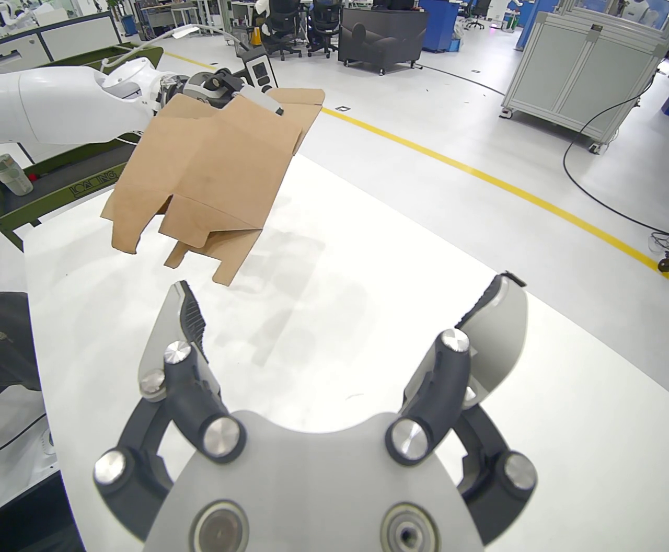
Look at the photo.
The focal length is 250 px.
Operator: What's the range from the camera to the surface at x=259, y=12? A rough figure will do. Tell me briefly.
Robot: Depth: 11 feet.
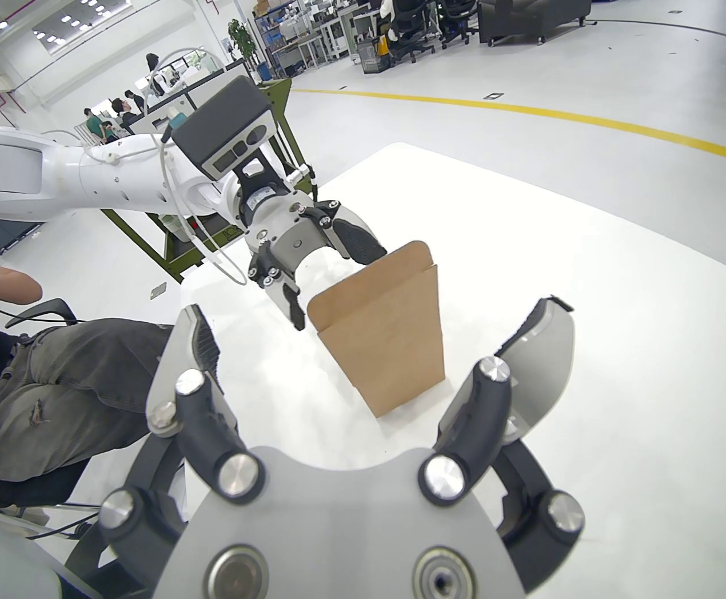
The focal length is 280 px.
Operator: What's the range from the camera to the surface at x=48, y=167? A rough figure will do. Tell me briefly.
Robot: Depth: 1 foot.
